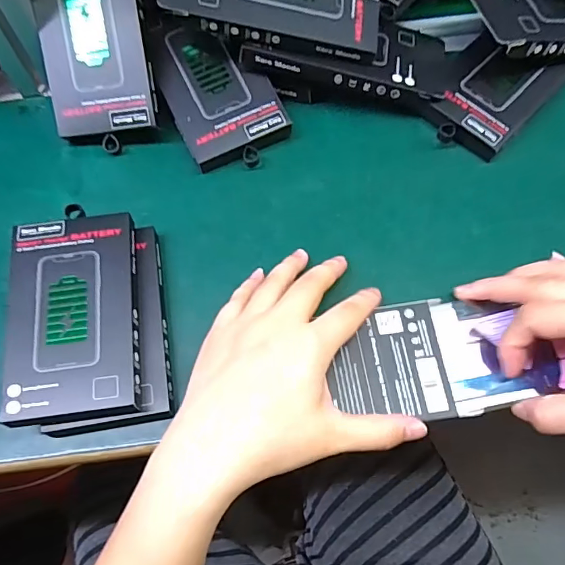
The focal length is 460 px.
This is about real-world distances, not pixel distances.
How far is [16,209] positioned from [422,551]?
43.5 centimetres

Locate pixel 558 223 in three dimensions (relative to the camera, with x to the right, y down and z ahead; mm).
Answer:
(202, -40, 340)

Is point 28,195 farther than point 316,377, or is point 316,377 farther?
point 28,195

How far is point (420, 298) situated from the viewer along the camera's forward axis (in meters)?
0.307

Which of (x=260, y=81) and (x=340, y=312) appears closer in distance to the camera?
(x=340, y=312)

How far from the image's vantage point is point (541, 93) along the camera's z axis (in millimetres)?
383

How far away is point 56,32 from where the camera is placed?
36.6cm

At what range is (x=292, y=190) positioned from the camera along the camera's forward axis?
36.0 cm

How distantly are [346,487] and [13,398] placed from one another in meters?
0.295

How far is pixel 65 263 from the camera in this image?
30.2 cm

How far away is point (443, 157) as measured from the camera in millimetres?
368

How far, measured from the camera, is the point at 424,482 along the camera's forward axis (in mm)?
408

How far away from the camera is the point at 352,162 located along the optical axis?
37.1cm

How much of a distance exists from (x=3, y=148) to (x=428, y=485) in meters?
0.465

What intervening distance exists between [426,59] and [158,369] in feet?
1.028

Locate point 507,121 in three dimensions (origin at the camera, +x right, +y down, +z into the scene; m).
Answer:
(0.170, -0.116, 0.363)

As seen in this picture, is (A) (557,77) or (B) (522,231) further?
(A) (557,77)

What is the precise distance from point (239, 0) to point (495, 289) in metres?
0.261

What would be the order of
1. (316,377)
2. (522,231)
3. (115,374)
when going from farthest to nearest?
(522,231) → (115,374) → (316,377)

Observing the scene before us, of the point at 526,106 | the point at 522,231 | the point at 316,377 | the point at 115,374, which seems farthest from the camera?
the point at 526,106

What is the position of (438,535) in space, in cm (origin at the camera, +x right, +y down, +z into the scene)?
(14.1, 22.9, 37.7)

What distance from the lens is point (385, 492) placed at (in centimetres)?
40.3

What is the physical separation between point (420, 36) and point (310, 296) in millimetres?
260
